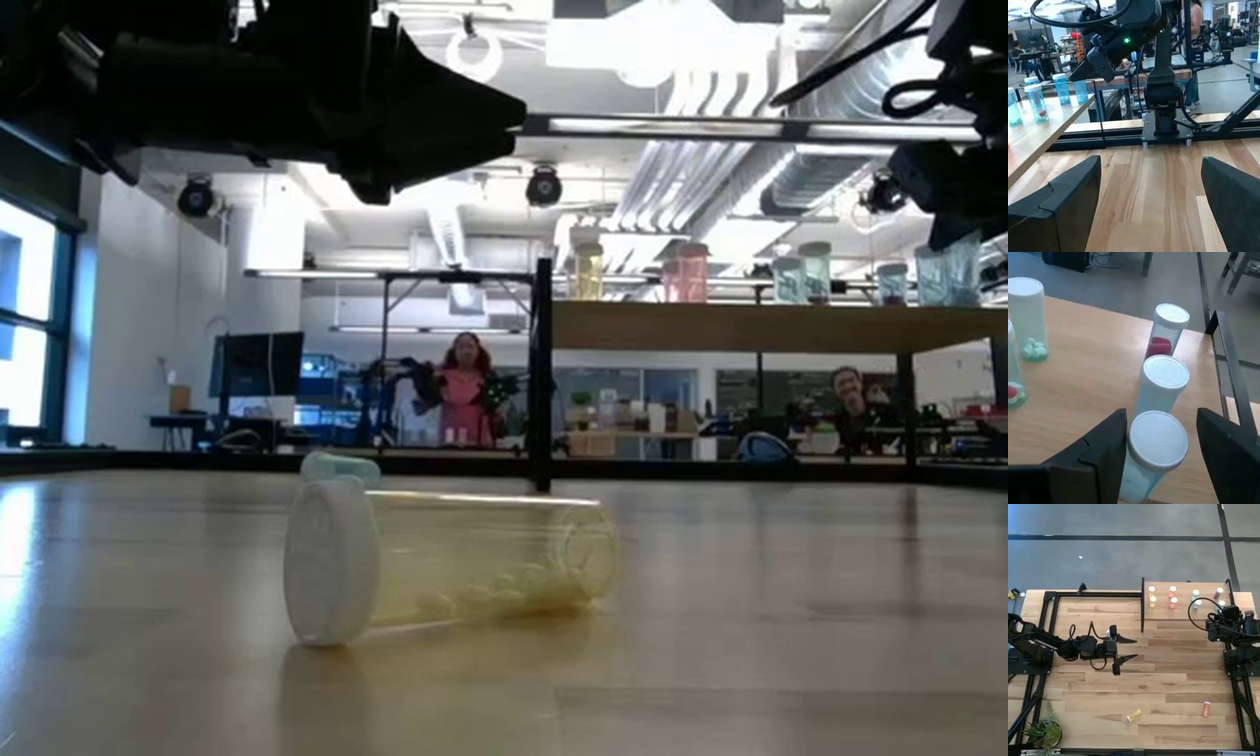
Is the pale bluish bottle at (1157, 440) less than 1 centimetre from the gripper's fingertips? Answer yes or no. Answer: no
